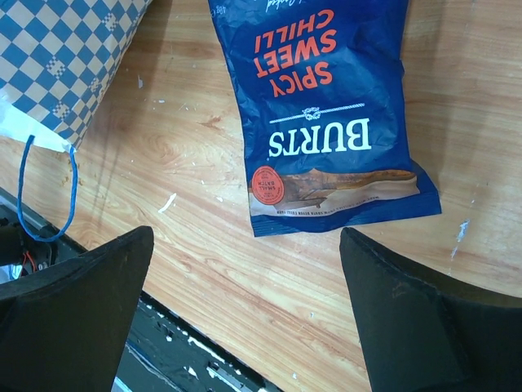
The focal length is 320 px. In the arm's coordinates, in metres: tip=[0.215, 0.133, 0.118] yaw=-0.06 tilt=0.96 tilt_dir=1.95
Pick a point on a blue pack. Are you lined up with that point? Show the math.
Blue pack: pixel (316, 69)
Going straight down, the gripper lands at: (315, 218)
Gap right in the image ≈ 0.015 m
Gap up in the image ≈ 0.091 m
Image right, in the arm's axes = (cos(yaw), sin(yaw)) = (cos(-0.06), sin(-0.06)) = (0.998, -0.060)
Image up, in the arm's axes = (-sin(yaw), cos(yaw)) = (0.060, 0.998)
Move = gap right · image right + gap up · image up = 0.015 · (0.998, -0.060) + 0.091 · (0.060, 0.998) = (0.020, 0.090) m
Goal = tip + move = (0.215, 0.133) + (0.020, 0.090) = (0.235, 0.223) m
Distance to move = √(0.020² + 0.090²) = 0.092 m
Lined up (within 0.02 m)? 0.092 ≥ 0.02, so no
